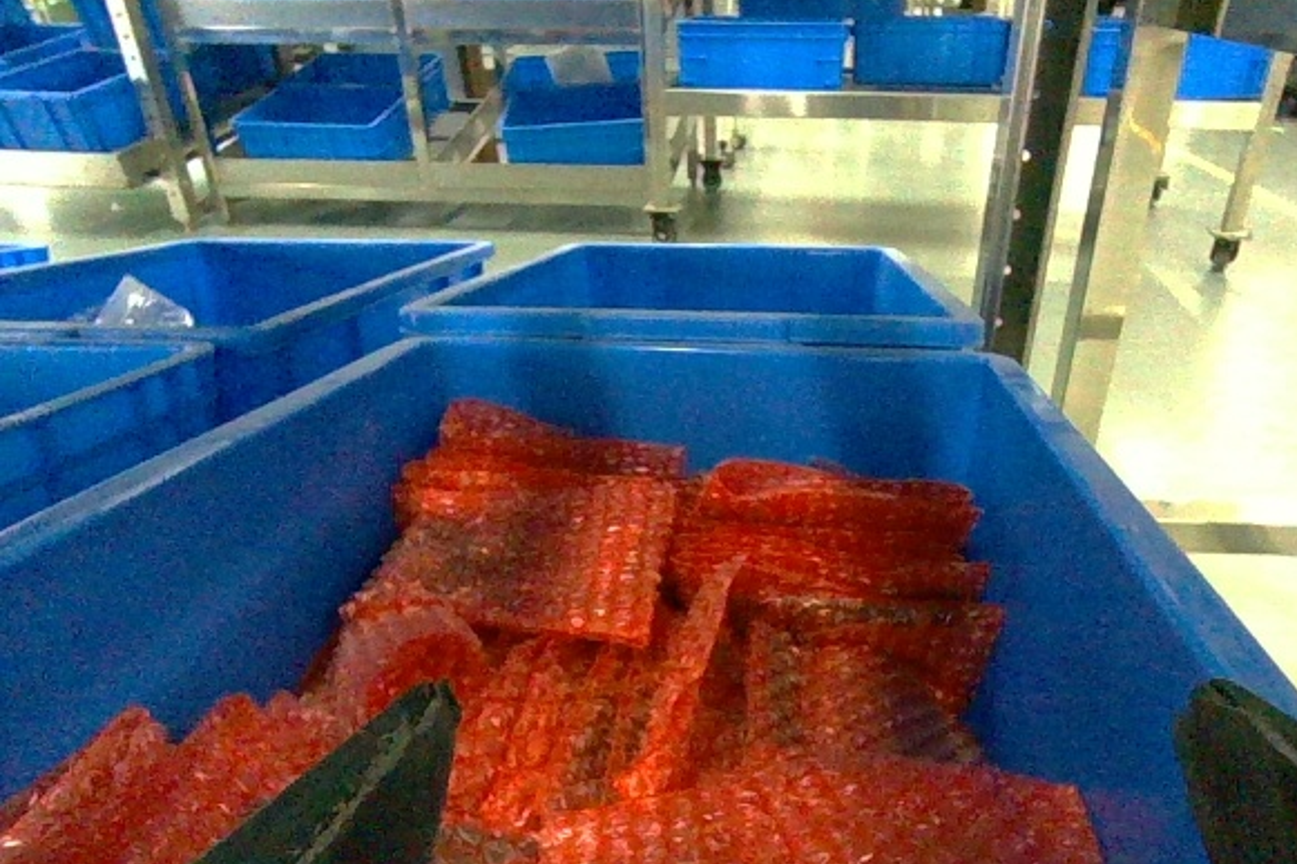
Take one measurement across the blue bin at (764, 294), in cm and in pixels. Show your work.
Physical size ≈ 35.2 cm
Edge pixels: (450, 288), (954, 298)
Apparent size = √((954 - 450)² + (298 - 288)²) = 504 px
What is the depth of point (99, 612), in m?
0.277
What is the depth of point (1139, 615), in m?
0.250
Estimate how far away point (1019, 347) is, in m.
0.791
